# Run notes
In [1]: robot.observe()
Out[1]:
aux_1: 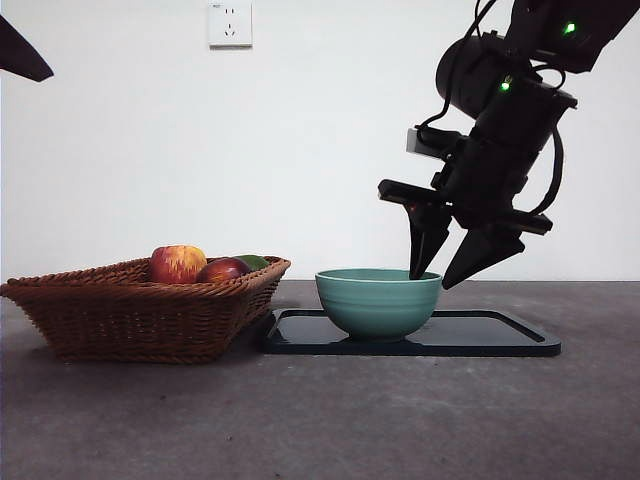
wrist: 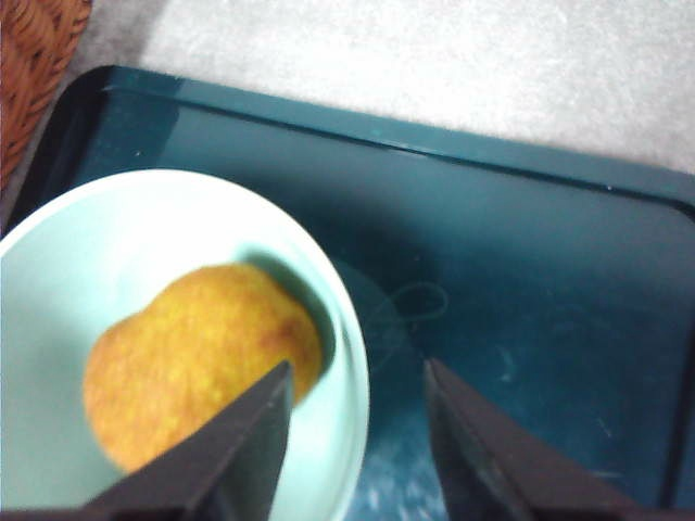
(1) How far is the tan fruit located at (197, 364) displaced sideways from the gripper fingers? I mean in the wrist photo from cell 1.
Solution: Left 4.5 centimeters
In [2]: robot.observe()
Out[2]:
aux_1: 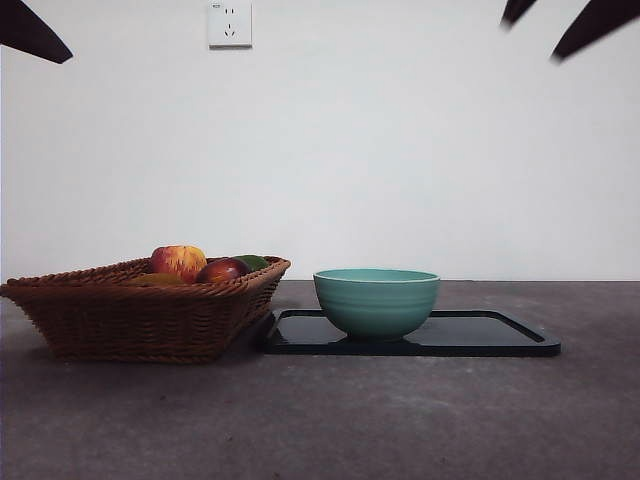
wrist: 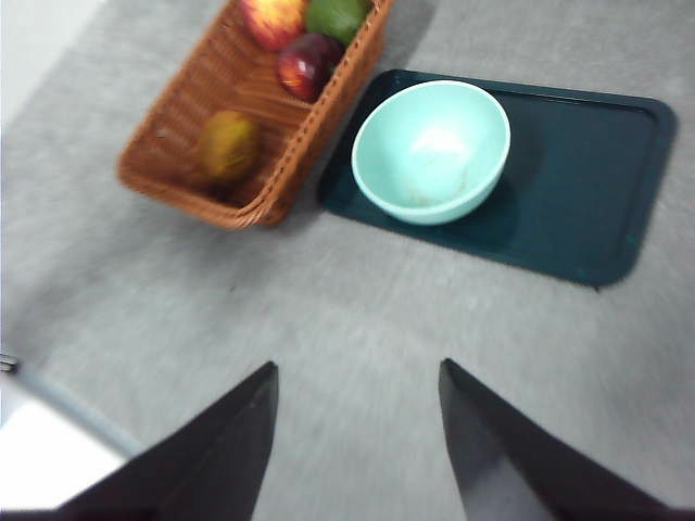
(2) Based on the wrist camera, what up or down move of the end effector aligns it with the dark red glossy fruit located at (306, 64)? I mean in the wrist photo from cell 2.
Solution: Up 7.6 centimeters
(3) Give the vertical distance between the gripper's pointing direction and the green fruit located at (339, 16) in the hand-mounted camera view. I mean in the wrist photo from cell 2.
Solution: Up 11.8 centimeters
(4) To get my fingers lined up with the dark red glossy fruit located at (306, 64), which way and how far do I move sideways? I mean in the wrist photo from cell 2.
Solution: Left 4.5 centimeters
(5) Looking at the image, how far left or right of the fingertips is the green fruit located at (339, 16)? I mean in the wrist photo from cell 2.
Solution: Left 1.6 centimeters
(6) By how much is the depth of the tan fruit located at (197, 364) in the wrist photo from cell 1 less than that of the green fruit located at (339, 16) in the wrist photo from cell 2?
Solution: 32.9 centimeters
